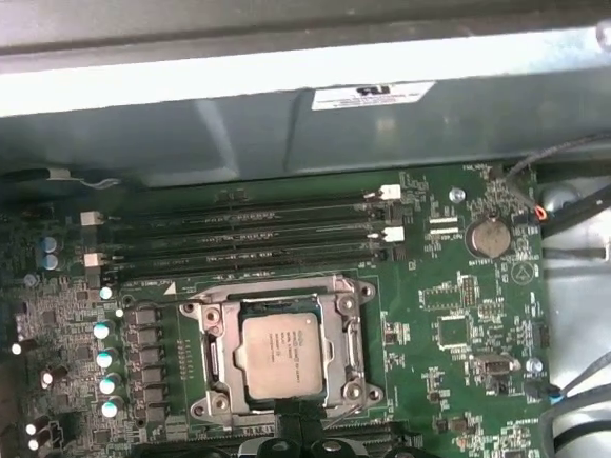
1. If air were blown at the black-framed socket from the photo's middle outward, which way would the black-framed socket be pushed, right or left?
Left
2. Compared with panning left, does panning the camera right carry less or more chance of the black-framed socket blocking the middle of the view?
Less
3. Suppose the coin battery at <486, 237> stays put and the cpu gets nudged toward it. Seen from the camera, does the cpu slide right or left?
Right
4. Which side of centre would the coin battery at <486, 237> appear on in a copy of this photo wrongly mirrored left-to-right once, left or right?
Left
